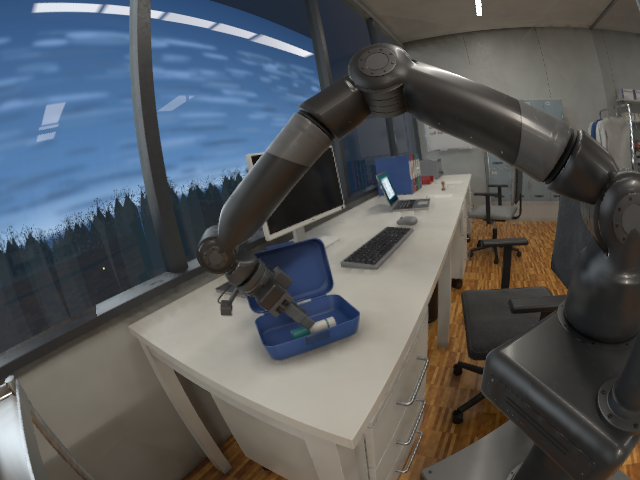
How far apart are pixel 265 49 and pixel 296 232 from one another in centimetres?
2552.3

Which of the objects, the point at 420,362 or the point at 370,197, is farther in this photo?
the point at 370,197

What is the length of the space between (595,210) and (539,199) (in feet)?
13.093

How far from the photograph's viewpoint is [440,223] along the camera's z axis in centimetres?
129.2

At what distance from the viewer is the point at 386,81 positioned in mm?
361

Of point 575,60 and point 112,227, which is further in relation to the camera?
point 112,227

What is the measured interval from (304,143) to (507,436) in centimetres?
94.1

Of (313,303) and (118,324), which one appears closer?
(313,303)

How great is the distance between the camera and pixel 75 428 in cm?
54.1

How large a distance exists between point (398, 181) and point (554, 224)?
2668 millimetres

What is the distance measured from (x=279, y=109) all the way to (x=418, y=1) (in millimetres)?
22184

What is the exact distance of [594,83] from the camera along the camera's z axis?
2.420 metres

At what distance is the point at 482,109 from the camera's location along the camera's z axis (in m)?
0.310

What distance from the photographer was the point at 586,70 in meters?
2.422

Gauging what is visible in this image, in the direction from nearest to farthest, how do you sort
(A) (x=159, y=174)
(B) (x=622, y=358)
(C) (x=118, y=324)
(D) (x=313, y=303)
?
1. (B) (x=622, y=358)
2. (D) (x=313, y=303)
3. (C) (x=118, y=324)
4. (A) (x=159, y=174)

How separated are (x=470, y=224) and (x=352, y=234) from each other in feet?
7.208

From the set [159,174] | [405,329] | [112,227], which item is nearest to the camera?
[405,329]

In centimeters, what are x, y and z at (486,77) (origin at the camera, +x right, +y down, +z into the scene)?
(248.2, -242.2, 335.5)

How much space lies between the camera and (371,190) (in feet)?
7.740

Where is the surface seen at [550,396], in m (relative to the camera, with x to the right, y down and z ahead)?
(0.268, 0.182, 0.227)

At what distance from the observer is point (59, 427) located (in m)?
0.494

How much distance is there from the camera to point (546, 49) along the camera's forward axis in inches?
105.13

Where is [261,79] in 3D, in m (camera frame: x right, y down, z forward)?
(-4.688, -12.862, 20.498)
